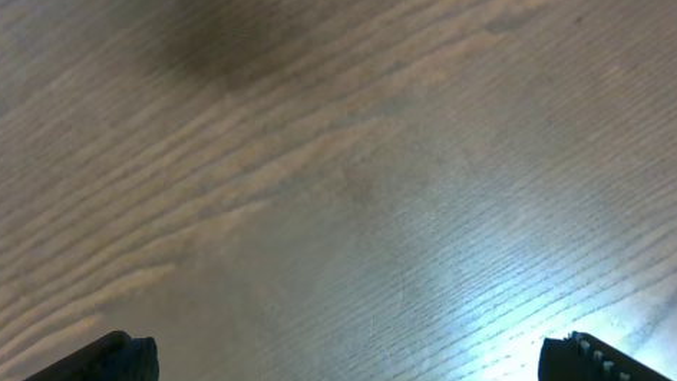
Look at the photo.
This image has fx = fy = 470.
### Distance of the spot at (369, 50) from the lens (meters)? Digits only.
0.283

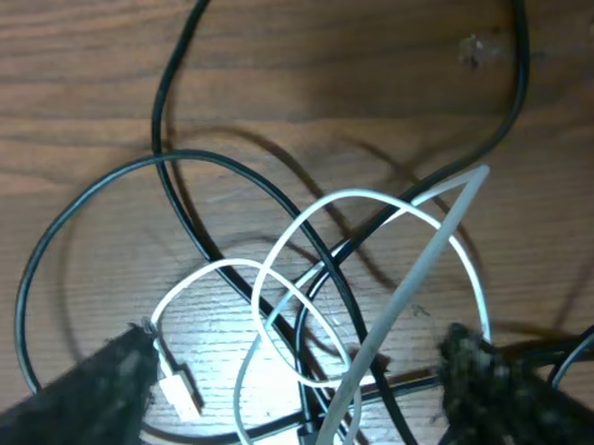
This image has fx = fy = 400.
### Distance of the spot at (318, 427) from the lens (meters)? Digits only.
0.208

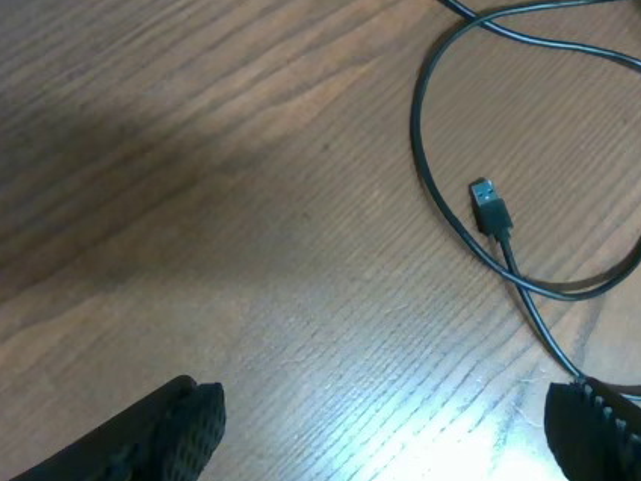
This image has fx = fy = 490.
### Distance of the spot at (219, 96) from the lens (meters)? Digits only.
0.262

